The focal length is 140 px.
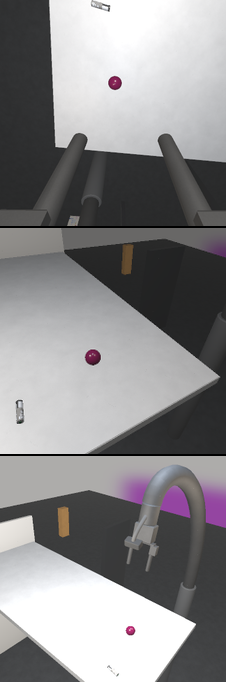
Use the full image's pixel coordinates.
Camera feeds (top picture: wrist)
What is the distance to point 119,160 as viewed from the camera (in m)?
1.62

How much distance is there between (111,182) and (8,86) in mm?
1546

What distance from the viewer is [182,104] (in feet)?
1.51

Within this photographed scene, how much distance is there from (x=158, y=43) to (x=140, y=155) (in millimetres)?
1397

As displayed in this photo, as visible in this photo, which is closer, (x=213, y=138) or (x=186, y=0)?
(x=186, y=0)

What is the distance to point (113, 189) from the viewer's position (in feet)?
5.81

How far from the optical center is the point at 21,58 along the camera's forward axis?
1284 mm

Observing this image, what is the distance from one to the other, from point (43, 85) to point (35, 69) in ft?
0.52

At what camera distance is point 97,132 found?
510mm

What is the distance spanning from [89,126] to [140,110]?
195 millimetres

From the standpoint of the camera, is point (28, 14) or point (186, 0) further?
point (28, 14)

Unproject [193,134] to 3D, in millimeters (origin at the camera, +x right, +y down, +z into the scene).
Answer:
(311, 86, 498)

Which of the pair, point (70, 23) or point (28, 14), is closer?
point (70, 23)

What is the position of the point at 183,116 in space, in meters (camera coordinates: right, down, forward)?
(0.259, 0.015, 0.475)

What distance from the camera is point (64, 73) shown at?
0.44 meters

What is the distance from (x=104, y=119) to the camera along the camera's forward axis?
1.613 feet

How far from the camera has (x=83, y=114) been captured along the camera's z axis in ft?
1.60
